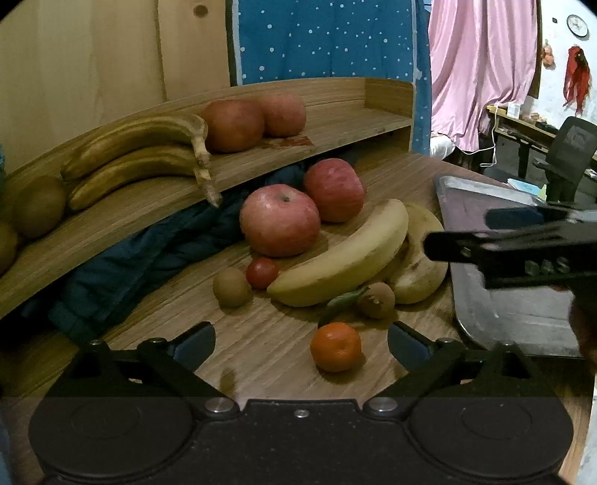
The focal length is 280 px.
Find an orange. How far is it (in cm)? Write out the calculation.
Pixel: (336, 342)
Edges: (310, 350), (361, 344)
Size in the image = sqrt((361 - 310)^2 + (350 - 344)^2) = 51 px
Real size: about 2.9 cm
Distance from the camera = focal length * real size / size in the image = 280 * 2.9 / 51 = 15.9 cm
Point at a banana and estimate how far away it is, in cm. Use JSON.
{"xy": [347, 265], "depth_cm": 17.3}
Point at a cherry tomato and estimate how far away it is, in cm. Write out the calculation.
Pixel: (262, 271)
Edges: (249, 284), (272, 260)
Size in the image = sqrt((272 - 249)^2 + (284 - 260)^2) = 33 px
Real size: about 2.5 cm
Distance from the camera = focal length * real size / size in the image = 280 * 2.5 / 33 = 21.2 cm
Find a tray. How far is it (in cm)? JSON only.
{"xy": [531, 317], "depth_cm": 17.2}
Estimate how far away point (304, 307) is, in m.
0.200
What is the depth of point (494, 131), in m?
1.517
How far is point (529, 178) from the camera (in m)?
1.167
